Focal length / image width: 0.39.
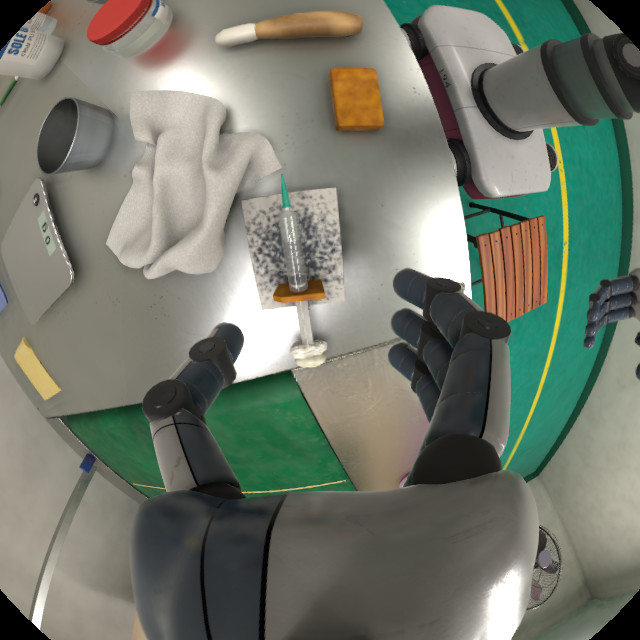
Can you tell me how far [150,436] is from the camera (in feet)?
1.26

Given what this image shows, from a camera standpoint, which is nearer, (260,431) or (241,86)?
(241,86)

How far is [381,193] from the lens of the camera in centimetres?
20.5

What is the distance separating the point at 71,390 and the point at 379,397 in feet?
1.96

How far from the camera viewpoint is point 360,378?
0.994ft

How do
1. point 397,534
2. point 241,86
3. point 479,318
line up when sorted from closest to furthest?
point 397,534
point 479,318
point 241,86

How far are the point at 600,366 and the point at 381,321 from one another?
3.07 metres

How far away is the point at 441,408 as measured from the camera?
0.05 m

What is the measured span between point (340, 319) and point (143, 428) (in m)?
0.43

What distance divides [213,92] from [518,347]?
1.86 metres

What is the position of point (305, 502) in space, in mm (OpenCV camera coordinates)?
(-2, 28, 32)

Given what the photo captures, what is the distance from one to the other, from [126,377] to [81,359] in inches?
4.30

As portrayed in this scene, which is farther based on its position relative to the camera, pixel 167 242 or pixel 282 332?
pixel 282 332

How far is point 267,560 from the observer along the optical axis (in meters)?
0.02

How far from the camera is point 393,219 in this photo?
21.6cm

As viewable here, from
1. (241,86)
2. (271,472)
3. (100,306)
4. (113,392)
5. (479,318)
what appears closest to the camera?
(479,318)

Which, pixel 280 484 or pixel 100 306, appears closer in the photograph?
pixel 100 306

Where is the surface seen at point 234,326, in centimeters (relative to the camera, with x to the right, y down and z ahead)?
(-4.6, 0.4, 13.1)

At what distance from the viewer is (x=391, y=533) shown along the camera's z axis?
0.02 m

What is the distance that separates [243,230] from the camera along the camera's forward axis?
21.8 cm

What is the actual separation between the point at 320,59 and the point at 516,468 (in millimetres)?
4219

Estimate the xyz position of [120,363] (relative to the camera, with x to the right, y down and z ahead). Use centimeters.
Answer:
(-29.7, 6.5, 28.9)

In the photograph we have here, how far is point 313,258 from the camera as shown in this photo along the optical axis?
8.94 inches
